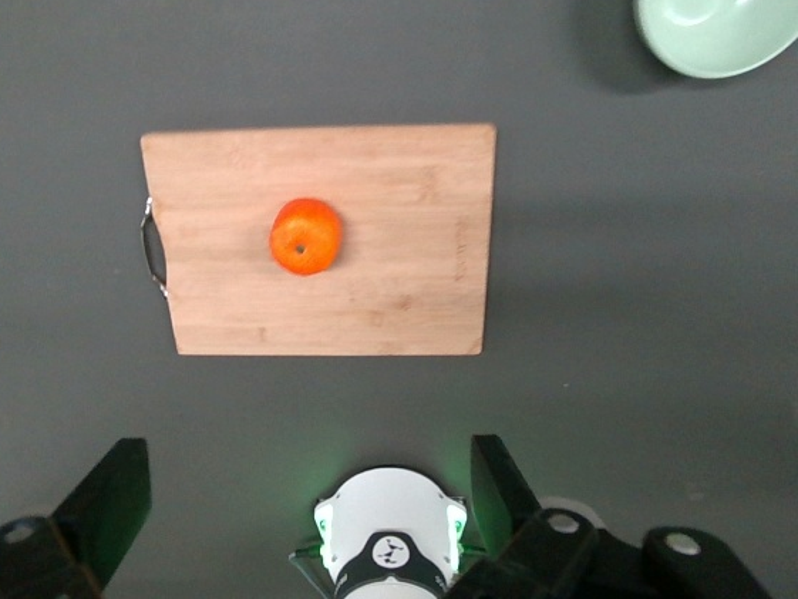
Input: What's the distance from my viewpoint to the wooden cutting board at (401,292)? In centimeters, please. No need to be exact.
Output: 56
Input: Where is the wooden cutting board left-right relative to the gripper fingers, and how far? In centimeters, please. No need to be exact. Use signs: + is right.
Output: 7
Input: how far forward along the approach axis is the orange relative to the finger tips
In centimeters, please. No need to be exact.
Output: 33
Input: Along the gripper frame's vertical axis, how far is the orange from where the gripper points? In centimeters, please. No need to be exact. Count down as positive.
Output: -6
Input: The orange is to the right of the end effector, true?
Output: No.
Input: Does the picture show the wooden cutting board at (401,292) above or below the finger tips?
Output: Above.
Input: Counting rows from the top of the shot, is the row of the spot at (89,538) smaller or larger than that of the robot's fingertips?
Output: Larger.
